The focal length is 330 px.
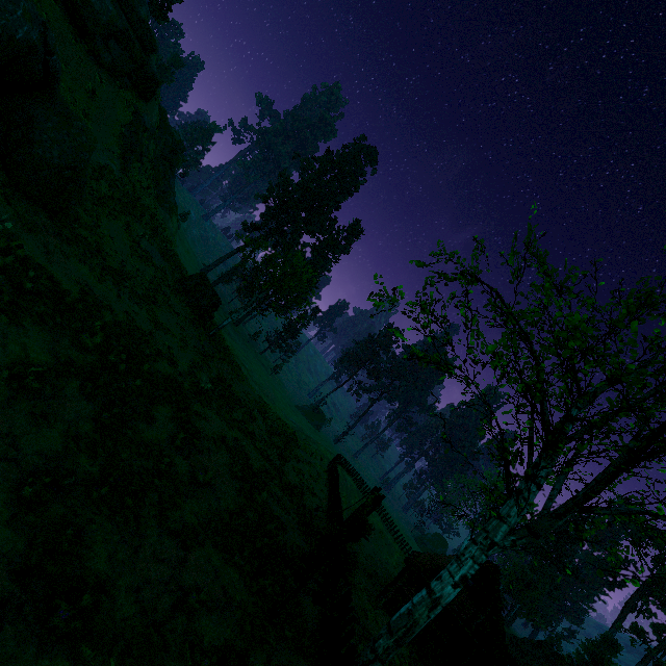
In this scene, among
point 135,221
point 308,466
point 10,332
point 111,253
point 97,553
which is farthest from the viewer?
point 308,466

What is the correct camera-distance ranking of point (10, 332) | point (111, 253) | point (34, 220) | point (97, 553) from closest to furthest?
point (97, 553), point (10, 332), point (34, 220), point (111, 253)

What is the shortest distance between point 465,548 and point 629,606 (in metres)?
85.3

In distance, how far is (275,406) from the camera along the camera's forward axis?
139ft

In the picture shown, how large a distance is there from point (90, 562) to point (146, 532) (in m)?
1.47

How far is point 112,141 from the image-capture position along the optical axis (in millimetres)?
22656

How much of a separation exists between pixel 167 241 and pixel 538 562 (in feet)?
242

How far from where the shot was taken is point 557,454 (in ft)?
32.5

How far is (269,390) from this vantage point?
152ft

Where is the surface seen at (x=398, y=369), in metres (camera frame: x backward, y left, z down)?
(-75.25, -14.70, 8.35)

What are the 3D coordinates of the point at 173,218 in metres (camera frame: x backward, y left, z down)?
(-37.78, 18.12, -13.05)

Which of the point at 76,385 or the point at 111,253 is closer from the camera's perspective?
the point at 76,385

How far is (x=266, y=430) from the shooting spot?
23.8 m

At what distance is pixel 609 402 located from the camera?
826cm

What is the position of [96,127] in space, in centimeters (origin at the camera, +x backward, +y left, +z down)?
(-2095, 1490, -1293)

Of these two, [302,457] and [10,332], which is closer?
[10,332]

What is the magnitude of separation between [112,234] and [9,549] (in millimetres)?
17076

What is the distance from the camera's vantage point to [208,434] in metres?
14.3

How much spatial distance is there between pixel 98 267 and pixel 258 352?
56.0 meters

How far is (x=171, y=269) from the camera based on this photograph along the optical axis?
25234 millimetres

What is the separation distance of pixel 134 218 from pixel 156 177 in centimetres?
1265

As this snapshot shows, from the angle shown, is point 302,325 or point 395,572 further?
point 302,325

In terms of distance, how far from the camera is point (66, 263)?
1348 cm
